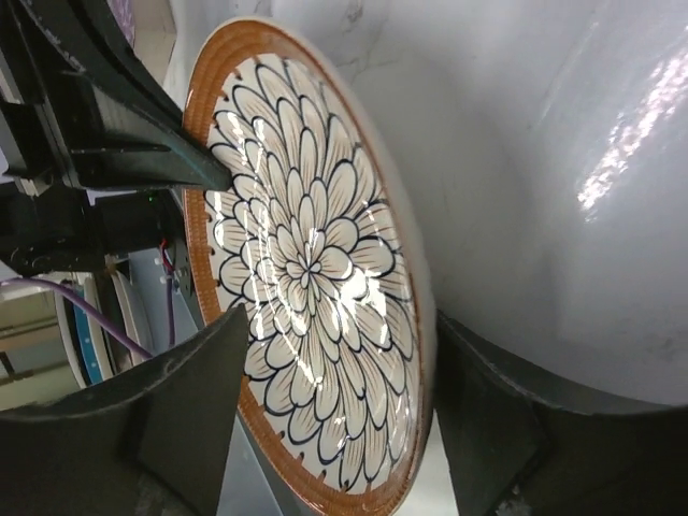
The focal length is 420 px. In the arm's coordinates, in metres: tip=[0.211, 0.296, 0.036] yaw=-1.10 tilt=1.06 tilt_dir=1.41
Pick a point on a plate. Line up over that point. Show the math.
Plate: at (312, 244)
Going straight down, the gripper lands at: (381, 303)
Error right in the picture ≈ -0.046 m
Error up in the picture ≈ 0.012 m
Picture right, in the arm's axes = (cos(yaw), sin(yaw)) = (cos(-1.10), sin(-1.10)) = (0.454, -0.891)
Picture up, in the arm's axes = (-sin(yaw), cos(yaw)) = (0.891, 0.454)
Move = error right × picture right + error up × picture up = -0.046 × (0.454, -0.891) + 0.012 × (0.891, 0.454) = (-0.010, 0.046) m
Target = tip + move = (0.211, 0.296) + (-0.010, 0.046) = (0.201, 0.342) m
Length of the move = √((-0.010)² + 0.046²) = 0.047 m
Lined up before moving (within 0.02 m)? 0.047 ≥ 0.02, so no
